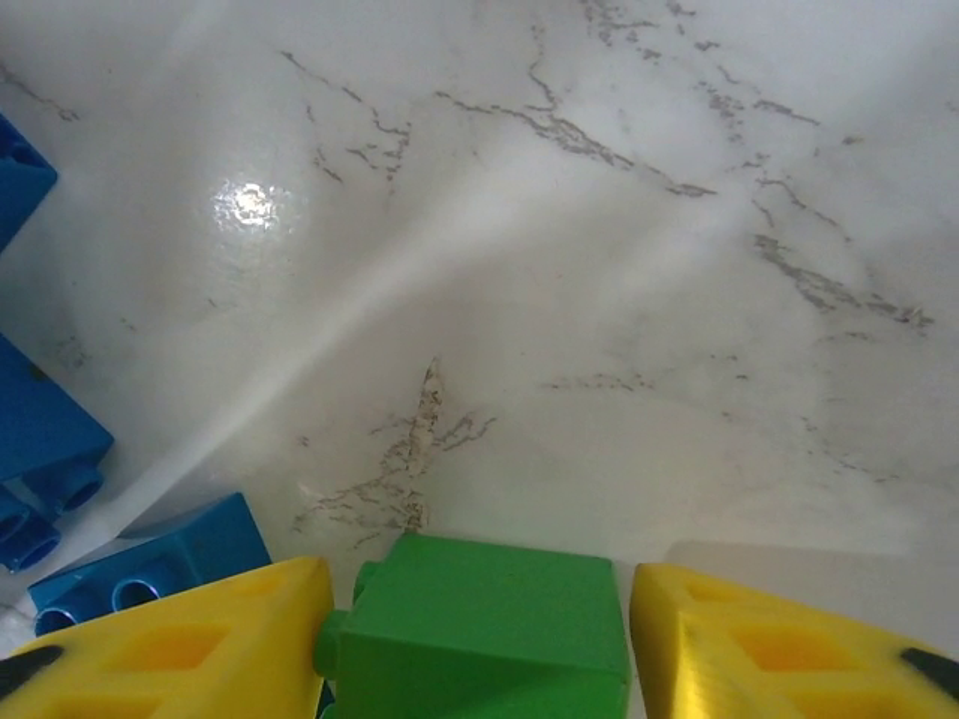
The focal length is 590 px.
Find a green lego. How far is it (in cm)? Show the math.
Pixel: (460, 629)
Endpoints: (322, 626), (622, 626)
Apparent size = 622 - 322 = 300 px
Real size ≈ 4.4 cm
Distance from the camera = focal length × real size / apparent size = 590 × 4.4 / 300 = 8.7 cm
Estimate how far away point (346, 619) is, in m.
0.080
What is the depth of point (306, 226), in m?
0.103
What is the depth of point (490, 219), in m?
0.098
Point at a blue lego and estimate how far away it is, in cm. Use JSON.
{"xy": [198, 547], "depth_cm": 9.8}
